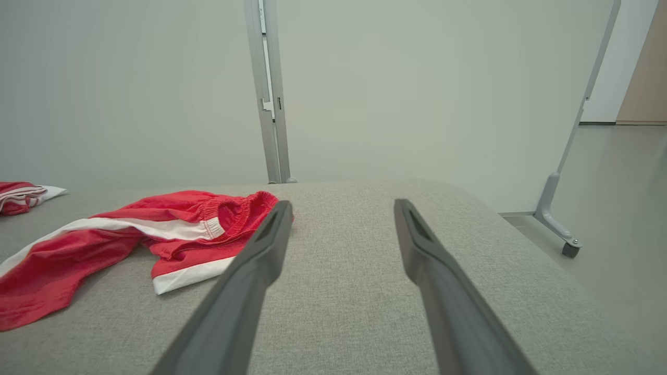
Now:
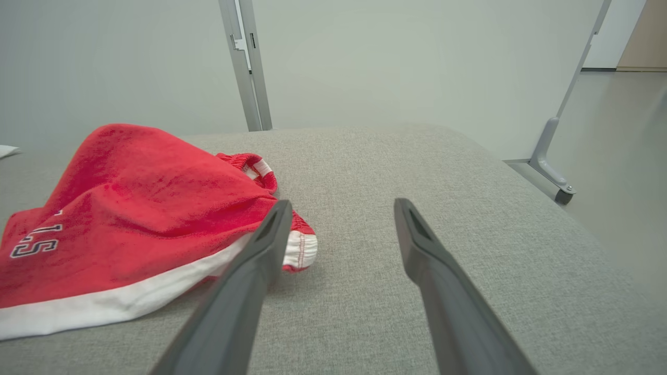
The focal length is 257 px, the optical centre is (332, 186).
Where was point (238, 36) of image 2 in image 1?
[267, 99]
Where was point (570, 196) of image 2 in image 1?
[576, 249]
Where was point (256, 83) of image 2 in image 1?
[278, 137]
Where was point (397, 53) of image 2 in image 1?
[405, 115]
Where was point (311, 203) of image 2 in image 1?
[334, 256]
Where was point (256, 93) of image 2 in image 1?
[278, 146]
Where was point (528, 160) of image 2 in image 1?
[533, 213]
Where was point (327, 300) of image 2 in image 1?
[351, 346]
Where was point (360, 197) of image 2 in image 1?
[377, 252]
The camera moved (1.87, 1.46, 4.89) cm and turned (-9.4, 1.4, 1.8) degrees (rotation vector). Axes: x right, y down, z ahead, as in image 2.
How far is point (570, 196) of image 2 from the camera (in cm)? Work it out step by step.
In image 1: (576, 249)
Lens distortion: too large to triangulate
Estimated depth ~ 83.8 cm
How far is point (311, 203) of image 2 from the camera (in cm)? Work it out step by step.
In image 1: (334, 256)
Lens distortion: small
Corrected for the turn = (334, 256) rotated by (9.4, -1.4, -1.8) degrees = (329, 212)
Shift in x = 329 - 311 = 18 px
Pixels from centre = 329 - 332 = -3 px
Depth = (focal length * move right - pixels from centre * move ahead) / shift = (257 * 1.87 - (-3) * 4.89) / 18 = (480.59 - (-14.67)) / 18 = 495.26 / 18 = 27.5 cm
